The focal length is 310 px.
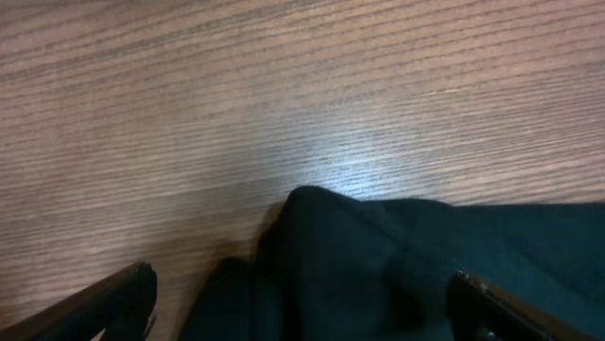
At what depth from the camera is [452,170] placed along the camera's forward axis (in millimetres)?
176

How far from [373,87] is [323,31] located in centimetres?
4.7

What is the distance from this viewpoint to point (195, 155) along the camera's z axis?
6.71 inches

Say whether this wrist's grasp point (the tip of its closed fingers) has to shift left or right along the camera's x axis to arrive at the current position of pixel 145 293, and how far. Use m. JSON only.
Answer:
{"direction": "left", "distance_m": 0.046}

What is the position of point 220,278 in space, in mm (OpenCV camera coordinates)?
(-43, 55, 158)

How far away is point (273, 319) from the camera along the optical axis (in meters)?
0.155

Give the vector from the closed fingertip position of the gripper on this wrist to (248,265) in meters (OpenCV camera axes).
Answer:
(-0.028, 0.016, 0.066)

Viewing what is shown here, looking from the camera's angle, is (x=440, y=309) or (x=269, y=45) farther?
(x=269, y=45)

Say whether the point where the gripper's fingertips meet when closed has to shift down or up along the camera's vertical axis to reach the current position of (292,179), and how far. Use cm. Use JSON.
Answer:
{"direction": "up", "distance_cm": 2.9}

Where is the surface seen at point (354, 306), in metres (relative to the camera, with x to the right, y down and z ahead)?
(0.026, 0.070, 0.158)

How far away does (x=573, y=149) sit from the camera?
18.3 centimetres

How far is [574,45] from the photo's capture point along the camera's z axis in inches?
7.69

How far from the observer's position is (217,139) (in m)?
0.173

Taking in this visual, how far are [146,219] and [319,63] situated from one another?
131mm

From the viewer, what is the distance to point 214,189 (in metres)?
0.167

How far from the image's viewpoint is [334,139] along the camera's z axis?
0.577 feet

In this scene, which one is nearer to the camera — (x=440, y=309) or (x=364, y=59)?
(x=440, y=309)

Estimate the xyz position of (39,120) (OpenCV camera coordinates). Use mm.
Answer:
(-148, -28, 169)

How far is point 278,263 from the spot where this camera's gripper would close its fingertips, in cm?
6.8

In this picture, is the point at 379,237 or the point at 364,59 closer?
the point at 379,237

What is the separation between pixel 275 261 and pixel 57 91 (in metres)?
0.157

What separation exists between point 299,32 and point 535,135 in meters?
0.156

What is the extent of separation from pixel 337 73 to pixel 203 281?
0.138 meters

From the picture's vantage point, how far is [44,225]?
15.9 cm

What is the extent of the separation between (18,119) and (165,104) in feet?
0.264
